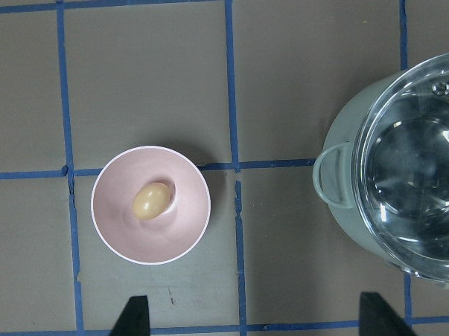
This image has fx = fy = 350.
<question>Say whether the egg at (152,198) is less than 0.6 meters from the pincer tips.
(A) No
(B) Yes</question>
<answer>(B)</answer>
